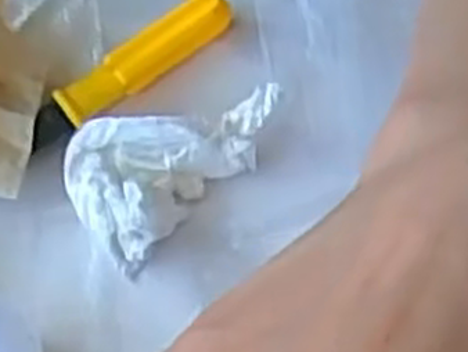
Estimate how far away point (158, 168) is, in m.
0.39
